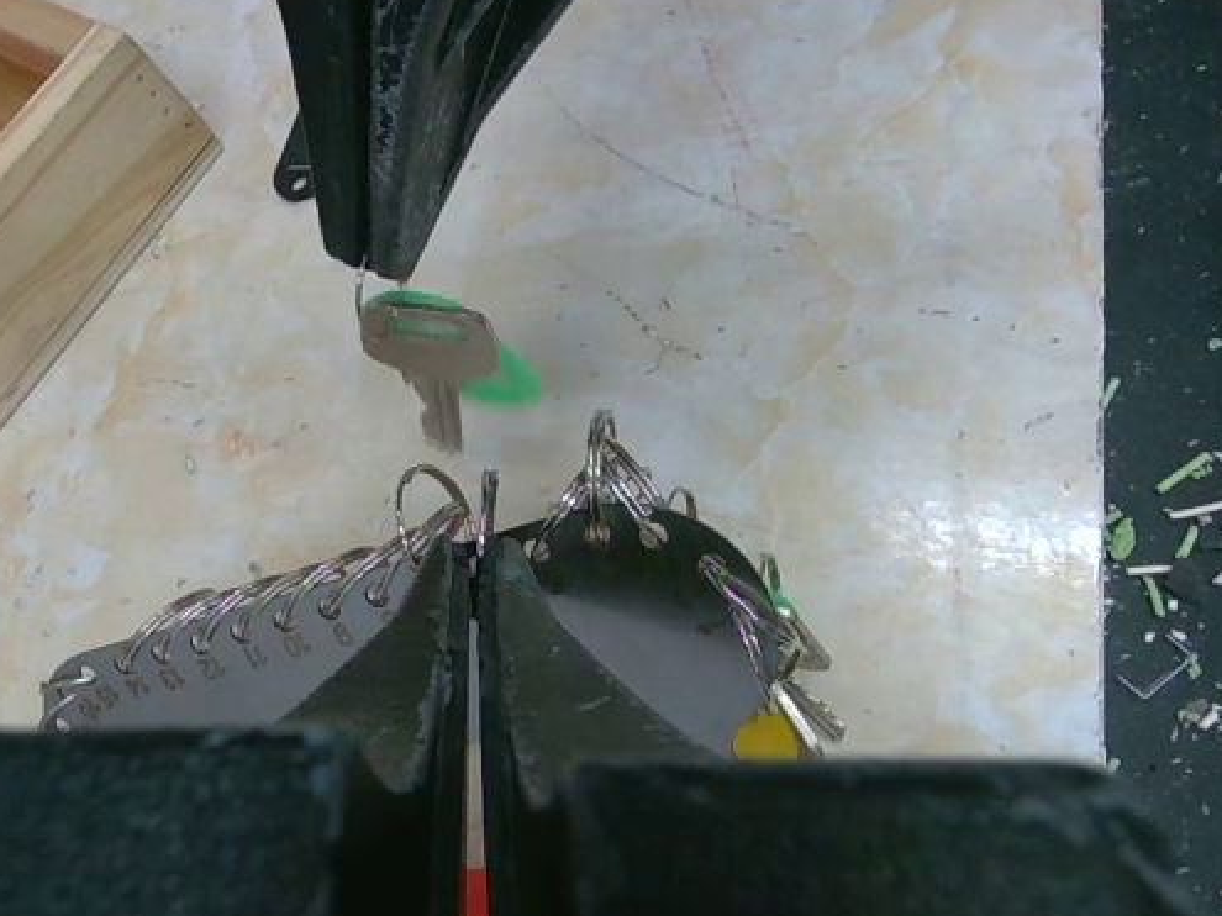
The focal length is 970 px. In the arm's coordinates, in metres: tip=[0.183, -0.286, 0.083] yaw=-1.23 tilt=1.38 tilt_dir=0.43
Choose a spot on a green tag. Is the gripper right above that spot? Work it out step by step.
Green tag: at (524, 378)
Spot straight below the gripper: (612, 673)
Error right in the picture ≈ -0.016 m
Error up in the picture ≈ 0.075 m
Picture right, in the arm's axes = (cos(yaw), sin(yaw)) = (cos(-1.23), sin(-1.23)) = (0.334, -0.942)
Picture up, in the arm's axes = (-sin(yaw), cos(yaw)) = (0.942, 0.334)
Move = error right * picture right + error up * picture up = -0.016 * (0.334, -0.942) + 0.075 * (0.942, 0.334) = (0.065, 0.040) m
Target = tip + move = (0.183, -0.286) + (0.065, 0.040) = (0.248, -0.246) m
Distance to move = sqrt(0.065^2 + 0.040^2) = 0.076 m
Lined up (within 0.02 m)? 0.076 >= 0.02, so no
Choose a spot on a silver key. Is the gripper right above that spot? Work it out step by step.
Silver key: at (443, 351)
Spot straight below the gripper: (612, 673)
Error right in the picture ≈ -0.007 m
Error up in the picture ≈ 0.041 m
Picture right, in the arm's axes = (cos(yaw), sin(yaw)) = (cos(-1.23), sin(-1.23)) = (0.334, -0.942)
Picture up, in the arm's axes = (-sin(yaw), cos(yaw)) = (0.942, 0.334)
Move = error right * picture right + error up * picture up = -0.007 * (0.334, -0.942) + 0.041 * (0.942, 0.334) = (0.036, 0.020) m
Target = tip + move = (0.183, -0.286) + (0.036, 0.020) = (0.219, -0.266) m
Distance to move = sqrt(0.036^2 + 0.020^2) = 0.041 m
Lined up (within 0.02 m)? 0.041 >= 0.02, so no
